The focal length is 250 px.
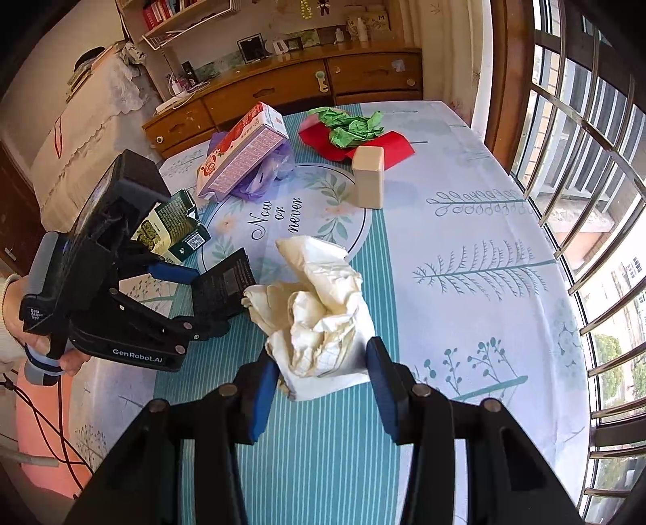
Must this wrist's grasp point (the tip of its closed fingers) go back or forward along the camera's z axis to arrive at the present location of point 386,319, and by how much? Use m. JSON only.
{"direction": "forward", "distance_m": 0.052}

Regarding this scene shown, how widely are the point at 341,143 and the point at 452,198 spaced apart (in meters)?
0.148

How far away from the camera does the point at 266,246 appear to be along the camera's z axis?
242mm

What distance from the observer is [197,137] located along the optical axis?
82.5 cm

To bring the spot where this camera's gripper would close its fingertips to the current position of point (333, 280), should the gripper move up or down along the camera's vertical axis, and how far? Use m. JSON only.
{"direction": "up", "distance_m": 0.036}

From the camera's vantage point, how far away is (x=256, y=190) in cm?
26.2

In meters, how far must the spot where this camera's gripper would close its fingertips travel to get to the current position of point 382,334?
0.064

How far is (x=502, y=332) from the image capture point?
15.3 centimetres

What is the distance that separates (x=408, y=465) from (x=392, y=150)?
31.6 cm

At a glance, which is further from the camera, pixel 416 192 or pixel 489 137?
pixel 489 137

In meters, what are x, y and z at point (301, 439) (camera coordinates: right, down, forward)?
(-0.016, 0.114, 0.147)

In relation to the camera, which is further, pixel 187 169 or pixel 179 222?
pixel 187 169

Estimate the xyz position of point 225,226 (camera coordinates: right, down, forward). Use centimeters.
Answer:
(-11.6, -6.2, 27.3)

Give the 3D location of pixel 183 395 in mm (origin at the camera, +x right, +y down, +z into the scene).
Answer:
(-126, 105, 179)

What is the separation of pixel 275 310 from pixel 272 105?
0.924 meters

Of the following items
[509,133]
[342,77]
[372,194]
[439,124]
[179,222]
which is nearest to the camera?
[372,194]

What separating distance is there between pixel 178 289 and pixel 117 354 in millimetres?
144

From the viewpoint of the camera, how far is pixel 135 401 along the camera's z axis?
0.593 feet

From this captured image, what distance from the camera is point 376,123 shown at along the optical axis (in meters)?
0.267

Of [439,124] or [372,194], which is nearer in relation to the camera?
[372,194]

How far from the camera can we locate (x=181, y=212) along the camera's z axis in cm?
25.8

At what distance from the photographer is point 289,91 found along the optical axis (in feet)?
2.303

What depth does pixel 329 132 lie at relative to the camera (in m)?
0.285

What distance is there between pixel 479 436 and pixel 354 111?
473 millimetres

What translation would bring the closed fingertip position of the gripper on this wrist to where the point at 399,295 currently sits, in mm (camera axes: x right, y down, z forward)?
(58, -23, 60)

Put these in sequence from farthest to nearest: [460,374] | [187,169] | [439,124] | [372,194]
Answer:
[187,169] > [439,124] > [372,194] > [460,374]

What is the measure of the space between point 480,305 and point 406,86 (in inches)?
34.86
